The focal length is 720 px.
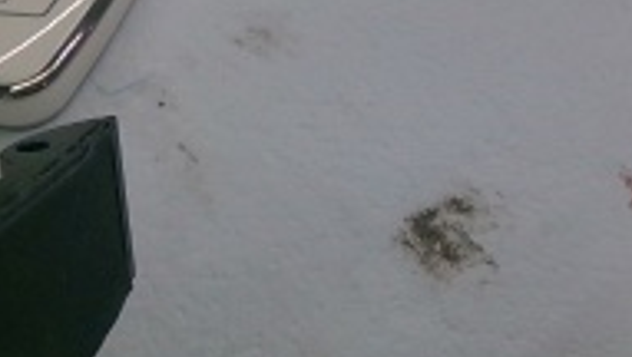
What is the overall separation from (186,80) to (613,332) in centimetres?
11.9

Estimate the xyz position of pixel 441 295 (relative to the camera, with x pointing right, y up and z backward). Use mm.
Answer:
(28, -26, -162)

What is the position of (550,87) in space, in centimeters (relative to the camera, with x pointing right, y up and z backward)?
(6.8, 2.6, -20.0)

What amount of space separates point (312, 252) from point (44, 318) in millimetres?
91

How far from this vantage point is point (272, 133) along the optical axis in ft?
0.59

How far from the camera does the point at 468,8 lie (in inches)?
8.37

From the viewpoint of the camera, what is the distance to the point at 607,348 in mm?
160

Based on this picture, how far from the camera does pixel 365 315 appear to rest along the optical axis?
15.8 centimetres

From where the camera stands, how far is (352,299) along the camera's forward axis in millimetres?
160

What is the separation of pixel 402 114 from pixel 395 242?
38 mm

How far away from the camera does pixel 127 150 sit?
17.3 cm

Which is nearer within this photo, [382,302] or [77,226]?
[77,226]

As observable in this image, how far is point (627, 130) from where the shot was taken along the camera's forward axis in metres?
0.19

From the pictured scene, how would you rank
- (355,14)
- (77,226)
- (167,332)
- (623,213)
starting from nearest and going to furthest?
(77,226)
(167,332)
(623,213)
(355,14)

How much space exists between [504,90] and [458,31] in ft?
0.08

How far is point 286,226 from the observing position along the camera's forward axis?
0.17 metres

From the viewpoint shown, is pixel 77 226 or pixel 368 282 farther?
pixel 368 282

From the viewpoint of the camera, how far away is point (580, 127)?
0.635ft

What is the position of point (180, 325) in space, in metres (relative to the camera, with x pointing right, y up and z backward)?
(-0.027, -0.030, -0.152)

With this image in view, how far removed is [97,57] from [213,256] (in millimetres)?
63

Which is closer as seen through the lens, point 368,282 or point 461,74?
point 368,282

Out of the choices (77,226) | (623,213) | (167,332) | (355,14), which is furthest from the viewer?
(355,14)

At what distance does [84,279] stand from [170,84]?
0.10m
